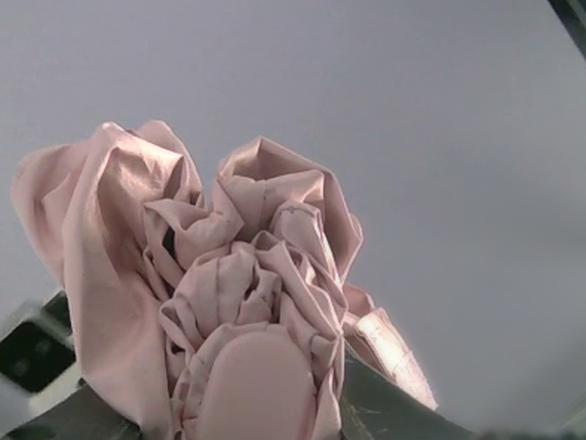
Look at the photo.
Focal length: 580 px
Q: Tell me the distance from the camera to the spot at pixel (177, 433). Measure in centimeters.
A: 8.5 cm
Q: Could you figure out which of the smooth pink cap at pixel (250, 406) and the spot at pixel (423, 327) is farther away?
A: the spot at pixel (423, 327)
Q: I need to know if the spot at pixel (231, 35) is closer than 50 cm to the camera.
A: nope
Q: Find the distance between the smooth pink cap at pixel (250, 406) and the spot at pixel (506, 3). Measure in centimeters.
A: 85.8 cm
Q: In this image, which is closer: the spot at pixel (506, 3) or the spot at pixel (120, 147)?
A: the spot at pixel (120, 147)
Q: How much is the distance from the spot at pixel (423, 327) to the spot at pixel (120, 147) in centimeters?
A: 77.5 cm
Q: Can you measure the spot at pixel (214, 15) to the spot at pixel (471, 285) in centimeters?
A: 51.3 cm
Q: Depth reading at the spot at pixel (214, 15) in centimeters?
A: 75.5 cm
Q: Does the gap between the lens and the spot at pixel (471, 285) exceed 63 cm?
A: yep
